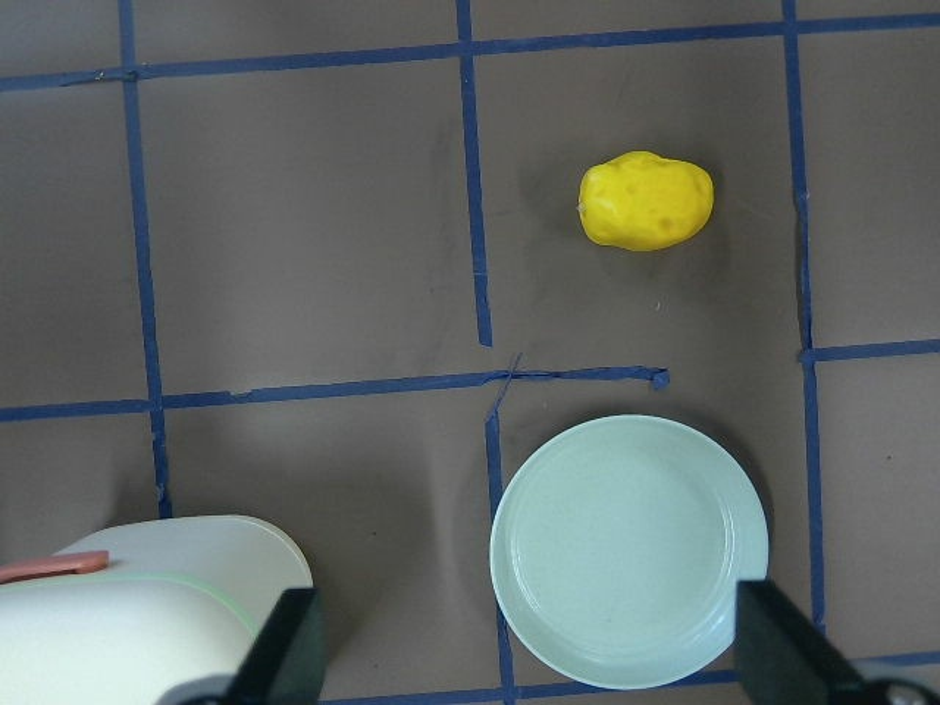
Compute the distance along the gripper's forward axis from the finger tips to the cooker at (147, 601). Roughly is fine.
17 cm

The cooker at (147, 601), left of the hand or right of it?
left

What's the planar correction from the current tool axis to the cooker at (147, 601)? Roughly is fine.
17 cm to the left / 8 cm down

